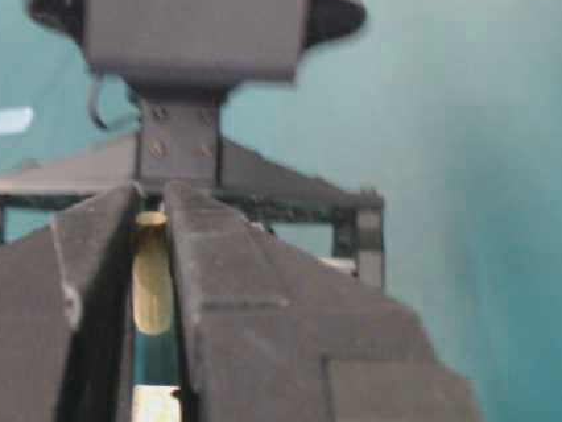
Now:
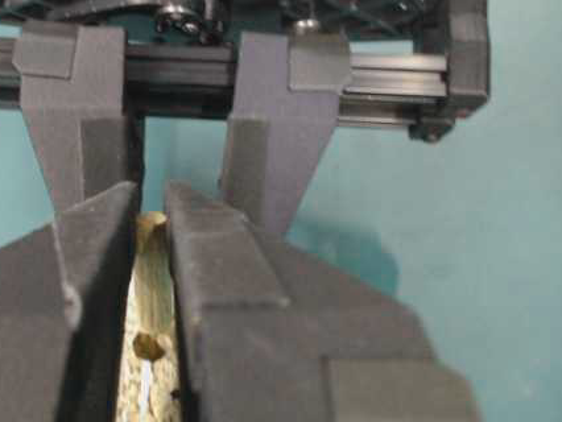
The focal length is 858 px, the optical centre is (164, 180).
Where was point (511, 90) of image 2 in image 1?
[406, 242]
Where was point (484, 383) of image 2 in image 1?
out of view
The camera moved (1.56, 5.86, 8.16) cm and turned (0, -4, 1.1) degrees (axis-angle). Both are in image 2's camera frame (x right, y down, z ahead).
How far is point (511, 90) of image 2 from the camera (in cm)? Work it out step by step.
In image 1: (406, 242)
Lens distortion: small
Corrected for the turn = (406, 242) rotated by (0, 4, -1.1) degrees = (473, 238)
Disparity in y = 238 - 90 = 148 px
Pixels from centre = 238 - 180 = 58 px
Depth = (focal length × move down - pixels from centre × move ahead) / disparity = (858 × 5.86 - 58 × 8.16) / 148 = (5027.88 - 473.28) / 148 = 4554.6 / 148 = 30.8 cm
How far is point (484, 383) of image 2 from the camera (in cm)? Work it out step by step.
In image 1: out of view, so can't triangulate
Depth ≈ 22.4 cm
